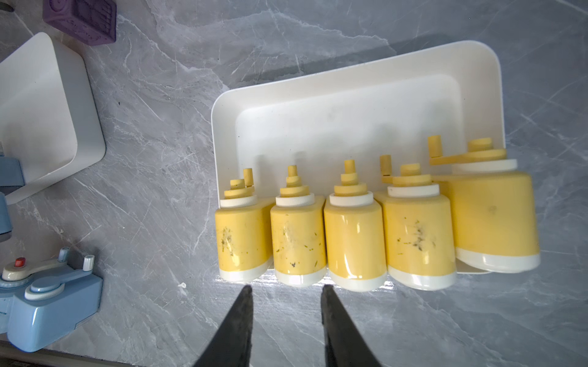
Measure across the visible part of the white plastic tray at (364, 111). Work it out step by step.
Real size ≈ 27.2 cm
Edges: (215, 159), (501, 98)
Size in the image = √((501 − 215)² + (159 − 98)²) = 292 px
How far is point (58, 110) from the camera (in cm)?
35.2
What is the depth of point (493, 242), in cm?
13.5
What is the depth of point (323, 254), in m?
0.175
